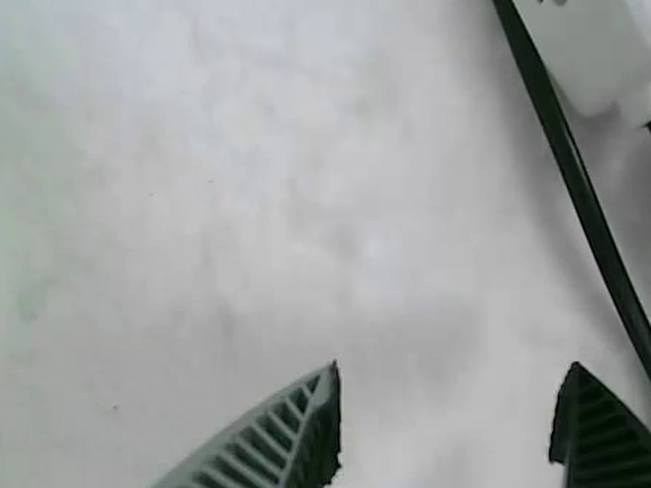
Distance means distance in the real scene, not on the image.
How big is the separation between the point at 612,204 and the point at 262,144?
2.97 inches

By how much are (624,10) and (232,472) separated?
0.330 feet

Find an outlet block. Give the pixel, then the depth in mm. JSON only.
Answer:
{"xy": [590, 6], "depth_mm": 119}

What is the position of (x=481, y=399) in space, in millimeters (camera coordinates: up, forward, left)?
(-33, 139, -33)

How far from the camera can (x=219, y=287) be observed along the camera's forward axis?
0.487ft

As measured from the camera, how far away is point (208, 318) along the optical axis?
14.9cm

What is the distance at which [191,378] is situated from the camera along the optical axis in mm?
149

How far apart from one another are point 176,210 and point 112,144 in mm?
21

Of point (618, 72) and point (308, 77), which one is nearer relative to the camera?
point (618, 72)

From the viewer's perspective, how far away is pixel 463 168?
0.140 m

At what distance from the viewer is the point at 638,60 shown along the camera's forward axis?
0.116 m

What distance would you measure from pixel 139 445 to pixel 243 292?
1.66 inches

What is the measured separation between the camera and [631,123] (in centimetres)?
12.5

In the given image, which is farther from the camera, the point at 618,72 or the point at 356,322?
the point at 356,322

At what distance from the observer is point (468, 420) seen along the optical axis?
0.140 meters

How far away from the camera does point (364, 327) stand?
143 millimetres

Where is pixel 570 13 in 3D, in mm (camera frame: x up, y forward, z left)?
(43, 123, -46)
